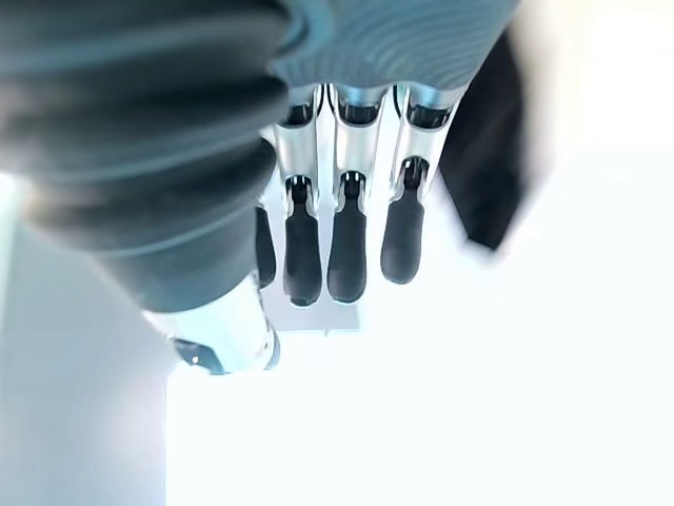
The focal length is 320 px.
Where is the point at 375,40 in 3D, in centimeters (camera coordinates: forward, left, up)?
(6.4, -0.9, 4.5)

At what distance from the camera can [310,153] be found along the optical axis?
0.448 ft

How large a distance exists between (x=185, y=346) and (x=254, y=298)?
2.9 centimetres

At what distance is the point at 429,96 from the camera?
0.349ft

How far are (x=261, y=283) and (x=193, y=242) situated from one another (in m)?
0.09

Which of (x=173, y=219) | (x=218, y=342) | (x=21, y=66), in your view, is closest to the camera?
(x=21, y=66)

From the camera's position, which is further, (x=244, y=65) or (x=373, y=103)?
(x=373, y=103)

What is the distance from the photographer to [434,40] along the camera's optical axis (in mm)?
67

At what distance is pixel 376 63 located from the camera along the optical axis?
7.0cm

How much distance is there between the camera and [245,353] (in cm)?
13.8

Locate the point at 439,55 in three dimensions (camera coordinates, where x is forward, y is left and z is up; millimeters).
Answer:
(71, -25, 47)

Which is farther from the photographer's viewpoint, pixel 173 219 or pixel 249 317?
pixel 249 317

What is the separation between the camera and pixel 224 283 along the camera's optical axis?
0.276 feet

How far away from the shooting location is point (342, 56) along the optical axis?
0.216 ft

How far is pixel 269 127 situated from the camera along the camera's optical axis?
0.07 m

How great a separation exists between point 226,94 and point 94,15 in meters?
0.02

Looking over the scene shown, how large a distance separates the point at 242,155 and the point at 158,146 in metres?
0.02

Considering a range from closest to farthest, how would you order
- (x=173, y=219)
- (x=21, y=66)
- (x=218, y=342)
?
(x=21, y=66), (x=173, y=219), (x=218, y=342)

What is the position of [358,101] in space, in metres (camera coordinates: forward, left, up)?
(0.114, -0.011, 0.059)

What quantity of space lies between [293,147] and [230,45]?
0.08 meters

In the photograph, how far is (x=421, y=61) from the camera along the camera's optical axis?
0.235 ft
